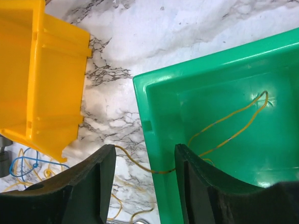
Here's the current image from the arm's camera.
- What's the left-right separation from the fingertips to the green bin @ x=217, y=66? Reply in plain English.
- Lining my fingers up with the green bin @ x=217, y=66 takes a sideways move of 4.6 centimetres right.
- Looking down the gripper's axis, how far ahead of the tips is the green bin @ x=217, y=66? Reply in plain English.
- Only counting the approach direction, the green bin @ x=217, y=66 is forward of the fingertip plane by 2.3 centimetres.
